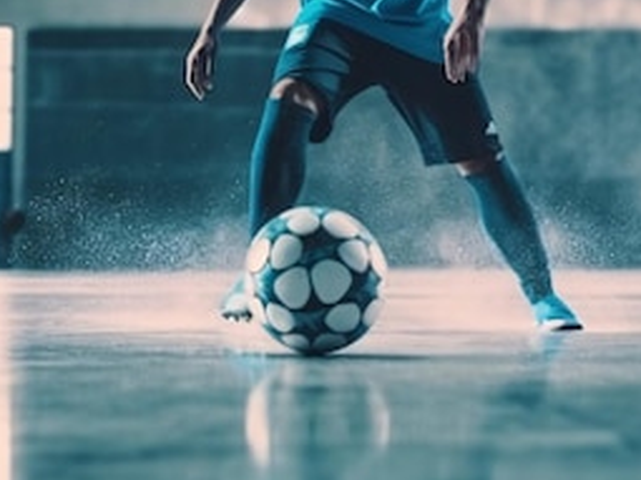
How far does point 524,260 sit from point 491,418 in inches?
103

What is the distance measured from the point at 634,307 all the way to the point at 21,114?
2487 centimetres

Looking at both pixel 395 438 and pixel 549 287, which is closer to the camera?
pixel 395 438

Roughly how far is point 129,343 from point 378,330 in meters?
1.15

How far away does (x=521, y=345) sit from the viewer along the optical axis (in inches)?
157

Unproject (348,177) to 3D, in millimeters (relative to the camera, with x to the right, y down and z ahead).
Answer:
(549, -1246, 29516)

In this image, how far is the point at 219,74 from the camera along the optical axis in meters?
30.1

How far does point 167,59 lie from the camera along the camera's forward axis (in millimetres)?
30535

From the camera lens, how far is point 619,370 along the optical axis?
3.08 m

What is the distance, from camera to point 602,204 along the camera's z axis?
30.3m

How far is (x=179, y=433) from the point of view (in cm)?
194

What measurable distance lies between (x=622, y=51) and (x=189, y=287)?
21024 mm

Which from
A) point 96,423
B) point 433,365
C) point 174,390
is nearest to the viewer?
point 96,423

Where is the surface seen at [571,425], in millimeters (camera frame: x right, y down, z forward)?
(339, 250, 2016)

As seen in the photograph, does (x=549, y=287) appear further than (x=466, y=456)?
Yes

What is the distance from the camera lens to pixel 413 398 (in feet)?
8.08

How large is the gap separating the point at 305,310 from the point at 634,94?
27575 millimetres

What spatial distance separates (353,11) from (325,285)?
4.28ft

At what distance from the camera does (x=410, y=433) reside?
1.94m

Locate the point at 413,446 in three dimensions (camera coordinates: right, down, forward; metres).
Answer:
(0.11, 0.25, 1.80)

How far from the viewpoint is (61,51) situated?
30.6m

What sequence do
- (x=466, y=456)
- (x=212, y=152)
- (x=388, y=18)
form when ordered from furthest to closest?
1. (x=212, y=152)
2. (x=388, y=18)
3. (x=466, y=456)

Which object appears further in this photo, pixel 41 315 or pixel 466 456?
pixel 41 315
